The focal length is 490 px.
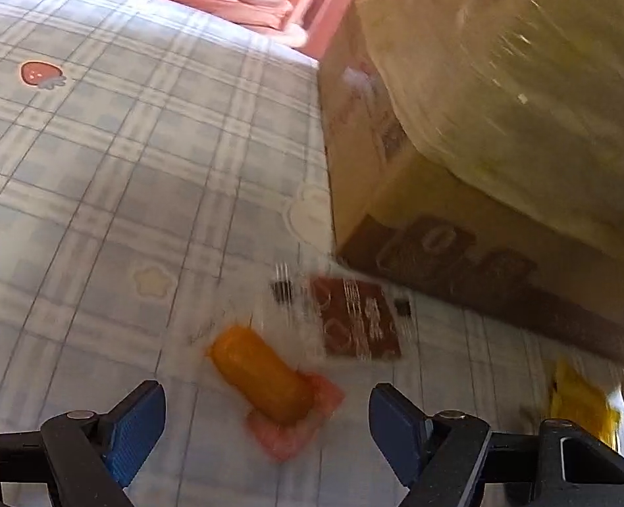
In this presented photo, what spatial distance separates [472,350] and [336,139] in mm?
139

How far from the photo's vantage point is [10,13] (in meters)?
0.250

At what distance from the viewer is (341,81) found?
29.2 cm

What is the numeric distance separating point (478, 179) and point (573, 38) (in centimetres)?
6.8

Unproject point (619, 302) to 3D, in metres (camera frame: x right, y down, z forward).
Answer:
(0.184, 0.027, 0.249)

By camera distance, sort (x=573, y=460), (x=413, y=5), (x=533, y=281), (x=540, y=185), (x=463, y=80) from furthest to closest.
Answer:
(x=533, y=281) > (x=413, y=5) > (x=540, y=185) > (x=463, y=80) > (x=573, y=460)

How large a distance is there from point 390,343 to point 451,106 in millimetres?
109

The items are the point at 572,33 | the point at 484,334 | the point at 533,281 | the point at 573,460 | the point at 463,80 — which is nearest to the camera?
the point at 573,460

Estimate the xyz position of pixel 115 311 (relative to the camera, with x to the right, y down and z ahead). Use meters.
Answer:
(-0.072, 0.021, 0.170)

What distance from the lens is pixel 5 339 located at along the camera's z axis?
0.143 m

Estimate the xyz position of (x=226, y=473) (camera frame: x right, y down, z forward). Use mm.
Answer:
(-28, 75, 154)

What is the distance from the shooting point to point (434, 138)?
177mm

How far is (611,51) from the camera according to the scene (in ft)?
0.450

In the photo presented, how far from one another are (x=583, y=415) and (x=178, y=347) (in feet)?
0.753

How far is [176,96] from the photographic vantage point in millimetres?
264

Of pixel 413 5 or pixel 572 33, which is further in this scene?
pixel 413 5

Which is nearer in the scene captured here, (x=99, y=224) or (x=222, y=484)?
(x=222, y=484)

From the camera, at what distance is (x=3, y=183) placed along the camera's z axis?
0.178 metres

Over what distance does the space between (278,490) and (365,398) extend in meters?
0.057

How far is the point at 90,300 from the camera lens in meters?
0.168

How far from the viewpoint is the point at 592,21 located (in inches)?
5.15

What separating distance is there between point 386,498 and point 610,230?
15.7cm

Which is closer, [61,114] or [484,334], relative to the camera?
[61,114]
